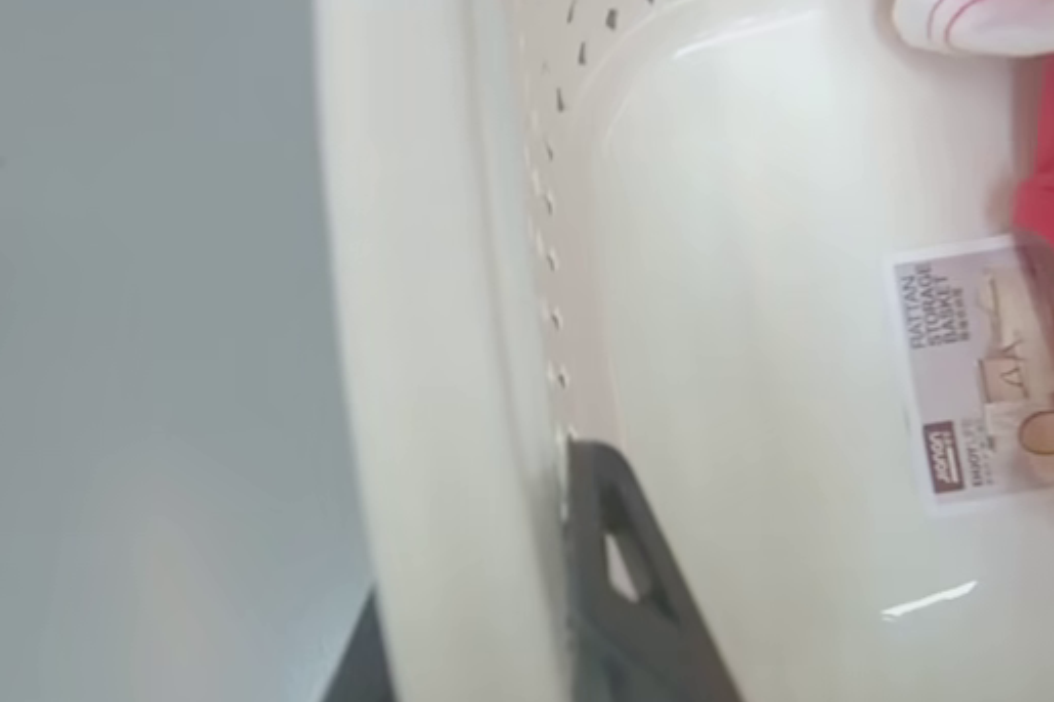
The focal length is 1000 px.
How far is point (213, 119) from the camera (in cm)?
23.2
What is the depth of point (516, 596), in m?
0.063
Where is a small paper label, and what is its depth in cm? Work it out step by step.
Location: (1024, 387)
Edges: (997, 238), (1040, 490)
Size in the image = sqrt((1040 - 997)^2 + (490 - 238)^2) = 256 px
Actual size: about 5.6 cm
Distance from the camera = focal length * actual size / size in the image = 1000 * 5.6 / 256 = 21.9 cm
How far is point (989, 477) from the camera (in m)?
0.219
